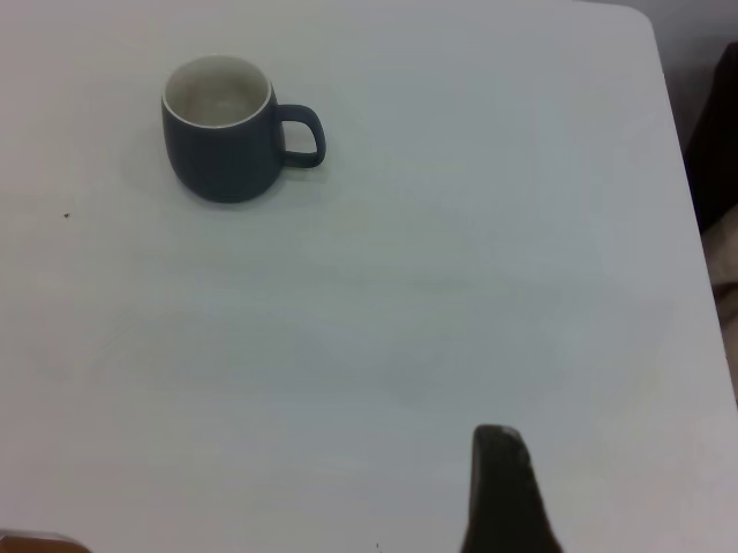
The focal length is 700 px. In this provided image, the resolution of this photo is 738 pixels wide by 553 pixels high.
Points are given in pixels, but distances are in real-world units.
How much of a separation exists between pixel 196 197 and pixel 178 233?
0.04 metres

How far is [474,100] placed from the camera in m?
0.62

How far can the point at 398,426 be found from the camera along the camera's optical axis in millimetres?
473

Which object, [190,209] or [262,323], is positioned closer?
[262,323]

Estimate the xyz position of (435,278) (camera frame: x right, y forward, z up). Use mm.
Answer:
(55, 531, 3)

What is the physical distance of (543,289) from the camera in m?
0.53

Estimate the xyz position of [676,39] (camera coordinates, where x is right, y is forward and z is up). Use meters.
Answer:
(0.428, 0.967, 0.332)

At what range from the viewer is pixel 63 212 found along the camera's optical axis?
0.55 m

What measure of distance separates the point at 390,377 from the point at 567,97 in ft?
1.03

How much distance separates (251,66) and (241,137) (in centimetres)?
6.4

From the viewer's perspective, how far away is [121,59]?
0.63 m

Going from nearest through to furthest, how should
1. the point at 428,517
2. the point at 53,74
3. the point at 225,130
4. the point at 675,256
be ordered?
the point at 428,517 < the point at 225,130 < the point at 675,256 < the point at 53,74

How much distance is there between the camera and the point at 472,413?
18.87 inches

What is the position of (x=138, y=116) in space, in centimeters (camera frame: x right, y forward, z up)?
(-19.0, 60.1, 14.1)

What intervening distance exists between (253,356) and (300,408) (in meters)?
0.05

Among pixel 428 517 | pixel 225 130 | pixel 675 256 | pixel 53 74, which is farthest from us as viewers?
pixel 53 74

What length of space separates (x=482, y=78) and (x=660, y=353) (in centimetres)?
28.8

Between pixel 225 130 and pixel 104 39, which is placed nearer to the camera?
pixel 225 130

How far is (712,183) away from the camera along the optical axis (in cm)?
106.9

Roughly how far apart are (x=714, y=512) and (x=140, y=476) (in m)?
0.37

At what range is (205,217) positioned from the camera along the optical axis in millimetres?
553

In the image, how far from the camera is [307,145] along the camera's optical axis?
592 mm

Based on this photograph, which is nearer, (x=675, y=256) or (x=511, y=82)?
(x=675, y=256)
